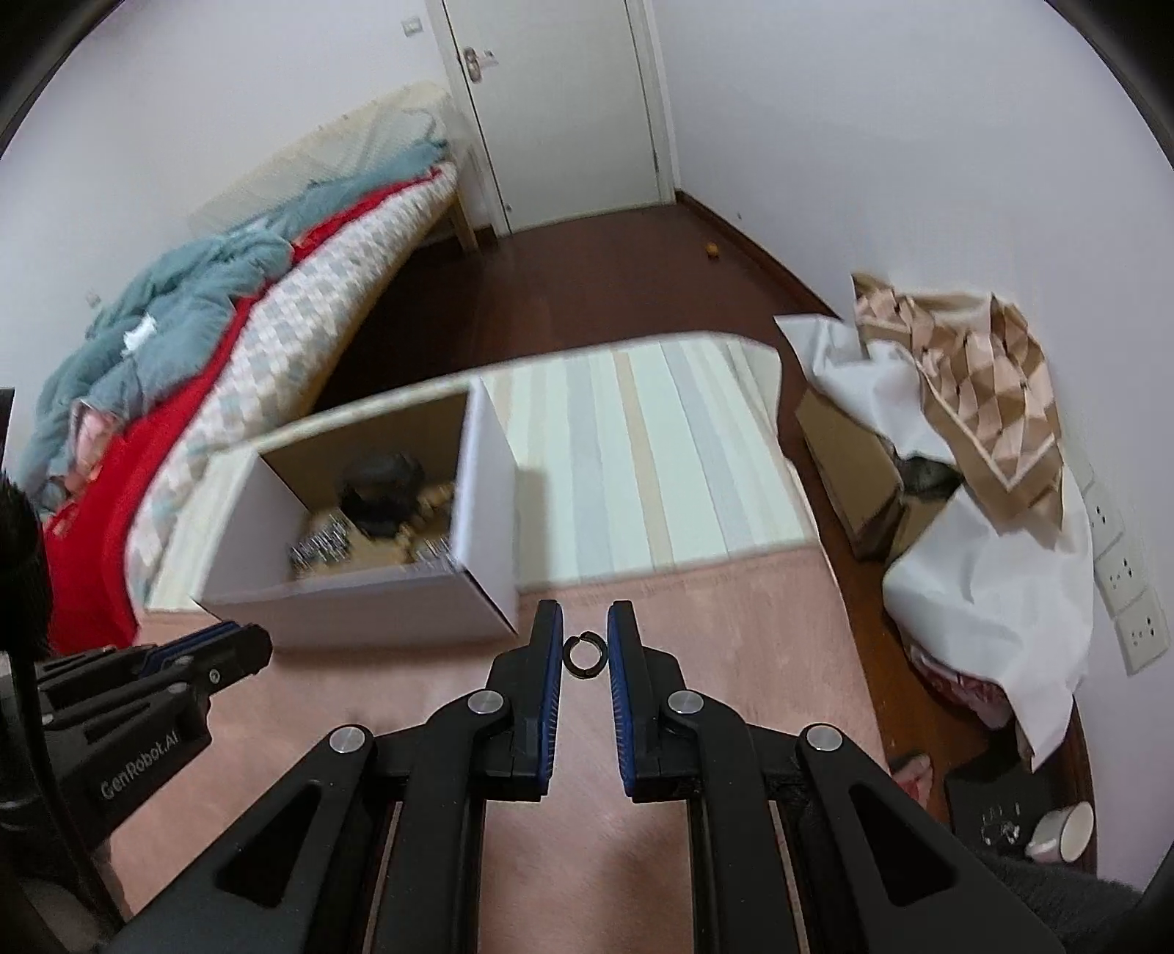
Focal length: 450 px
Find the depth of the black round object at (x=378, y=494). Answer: 24.9 cm
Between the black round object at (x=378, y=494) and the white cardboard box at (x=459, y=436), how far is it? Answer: 6.2 cm
